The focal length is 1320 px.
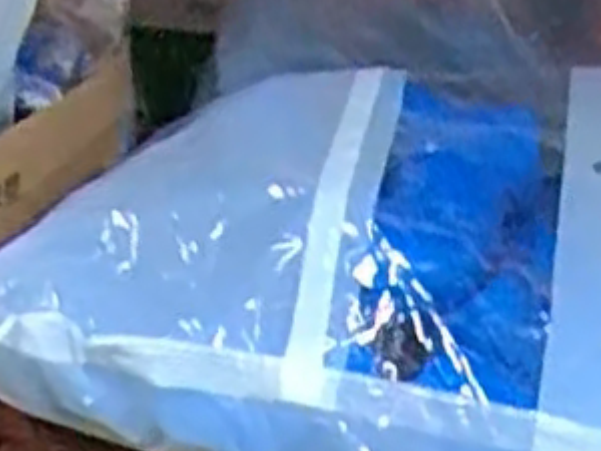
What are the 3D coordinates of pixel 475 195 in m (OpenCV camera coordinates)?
(0.079, -0.013, 0.596)

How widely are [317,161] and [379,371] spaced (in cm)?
11.0

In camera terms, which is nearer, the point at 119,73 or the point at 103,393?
the point at 103,393

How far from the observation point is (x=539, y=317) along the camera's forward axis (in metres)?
0.53

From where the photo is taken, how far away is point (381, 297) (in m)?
0.54

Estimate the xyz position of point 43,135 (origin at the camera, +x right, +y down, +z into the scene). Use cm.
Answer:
(-12.8, -4.5, 65.4)

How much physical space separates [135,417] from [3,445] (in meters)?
0.44

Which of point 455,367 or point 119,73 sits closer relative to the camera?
point 455,367

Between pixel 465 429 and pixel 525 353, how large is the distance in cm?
4.4

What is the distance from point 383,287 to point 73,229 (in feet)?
0.45

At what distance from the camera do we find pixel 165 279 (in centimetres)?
55.1

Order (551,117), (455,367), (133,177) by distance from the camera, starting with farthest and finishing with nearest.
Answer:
1. (551,117)
2. (133,177)
3. (455,367)

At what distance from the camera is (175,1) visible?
0.79 metres

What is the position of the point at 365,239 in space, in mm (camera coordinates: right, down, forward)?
(27, 6, 552)

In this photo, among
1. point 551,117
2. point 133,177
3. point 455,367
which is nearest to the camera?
point 455,367

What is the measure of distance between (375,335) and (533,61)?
0.22 m

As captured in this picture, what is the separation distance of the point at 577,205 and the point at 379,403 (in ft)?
0.43

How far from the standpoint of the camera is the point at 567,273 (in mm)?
550

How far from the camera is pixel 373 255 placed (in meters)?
0.55

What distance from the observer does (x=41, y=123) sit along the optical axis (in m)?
0.65

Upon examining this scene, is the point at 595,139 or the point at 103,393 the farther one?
the point at 595,139

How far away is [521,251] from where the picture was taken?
0.56m

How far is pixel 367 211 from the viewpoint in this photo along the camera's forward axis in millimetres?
559
